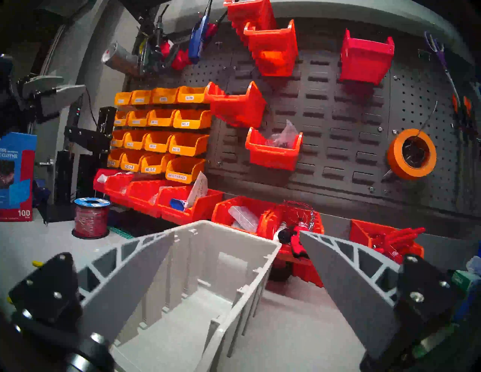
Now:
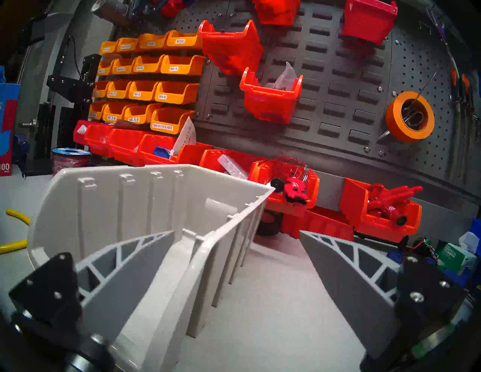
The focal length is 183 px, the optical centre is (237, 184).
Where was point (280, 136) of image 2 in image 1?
[287, 181]
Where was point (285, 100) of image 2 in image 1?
[287, 157]
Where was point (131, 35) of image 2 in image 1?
[144, 86]
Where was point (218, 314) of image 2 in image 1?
[232, 362]
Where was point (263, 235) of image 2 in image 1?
[275, 281]
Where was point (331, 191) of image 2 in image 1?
[339, 233]
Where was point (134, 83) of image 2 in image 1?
[149, 135]
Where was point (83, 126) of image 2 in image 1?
[102, 175]
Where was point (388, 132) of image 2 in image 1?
[391, 171]
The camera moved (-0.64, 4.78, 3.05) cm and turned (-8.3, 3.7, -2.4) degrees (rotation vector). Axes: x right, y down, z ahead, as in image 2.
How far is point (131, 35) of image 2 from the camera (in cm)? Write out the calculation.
Same point in image 1: (144, 86)
Lens distortion: too large to triangulate
Depth by eye ≈ 55.1 cm
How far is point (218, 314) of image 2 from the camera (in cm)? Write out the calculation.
Same point in image 1: (232, 362)
Lens distortion: too large to triangulate
Depth by eye ≈ 18.9 cm
